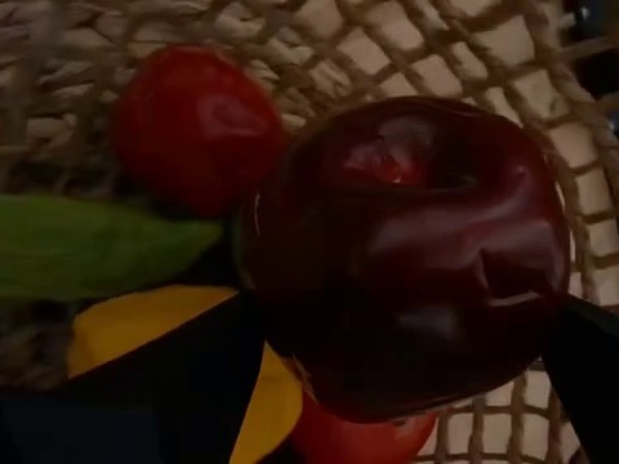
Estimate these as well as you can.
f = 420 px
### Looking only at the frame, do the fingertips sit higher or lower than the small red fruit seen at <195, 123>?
lower

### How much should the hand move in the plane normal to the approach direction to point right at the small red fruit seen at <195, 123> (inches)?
left: 2.8 inches / up: 1.7 inches

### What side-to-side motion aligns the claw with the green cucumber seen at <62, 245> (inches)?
left: 4.6 inches

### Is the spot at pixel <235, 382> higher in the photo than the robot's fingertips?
no

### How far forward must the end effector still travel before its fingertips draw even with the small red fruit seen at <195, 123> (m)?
0.057 meters

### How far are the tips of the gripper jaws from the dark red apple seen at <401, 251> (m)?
0.038 meters

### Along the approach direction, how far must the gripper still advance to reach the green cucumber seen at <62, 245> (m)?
0.037 meters

